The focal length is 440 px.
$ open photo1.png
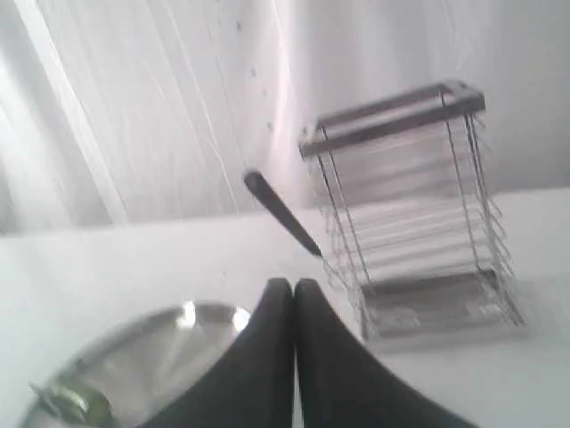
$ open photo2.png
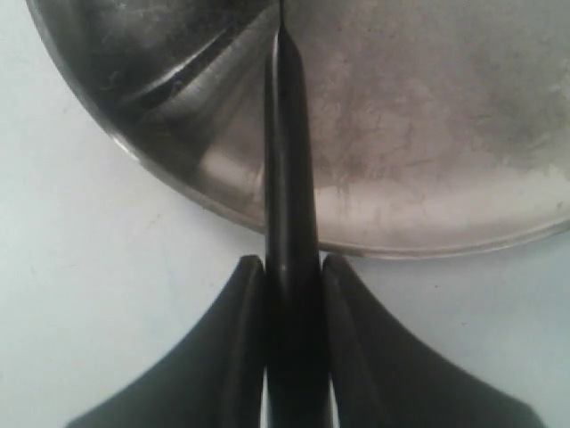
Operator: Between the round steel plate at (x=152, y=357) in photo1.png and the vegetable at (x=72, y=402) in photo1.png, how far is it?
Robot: They're about 3.4 in apart.
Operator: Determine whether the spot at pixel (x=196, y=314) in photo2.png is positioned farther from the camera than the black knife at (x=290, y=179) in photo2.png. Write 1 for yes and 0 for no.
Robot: 1
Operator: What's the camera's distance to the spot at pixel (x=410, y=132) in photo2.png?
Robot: I'd estimate 6.1 in.
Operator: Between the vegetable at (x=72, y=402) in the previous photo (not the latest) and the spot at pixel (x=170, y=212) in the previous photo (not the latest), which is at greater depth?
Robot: That would be the spot at pixel (x=170, y=212) in the previous photo (not the latest).
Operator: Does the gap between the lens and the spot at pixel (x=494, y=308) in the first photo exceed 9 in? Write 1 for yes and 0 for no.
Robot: 1
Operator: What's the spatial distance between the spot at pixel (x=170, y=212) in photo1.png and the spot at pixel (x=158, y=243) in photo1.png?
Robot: It comes to 10.7 in.
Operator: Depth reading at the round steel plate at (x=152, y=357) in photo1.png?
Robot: Somewhere near 19.3 in.
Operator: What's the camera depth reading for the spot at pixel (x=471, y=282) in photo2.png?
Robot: The camera is 5.9 in from the spot at pixel (x=471, y=282) in photo2.png.
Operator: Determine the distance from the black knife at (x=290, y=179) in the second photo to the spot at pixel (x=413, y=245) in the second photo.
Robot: The distance is about 2.0 in.
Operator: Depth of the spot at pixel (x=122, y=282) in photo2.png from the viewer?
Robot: It's roughly 6.3 in from the lens.
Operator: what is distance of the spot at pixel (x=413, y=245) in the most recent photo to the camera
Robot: It's roughly 5.6 in from the lens.
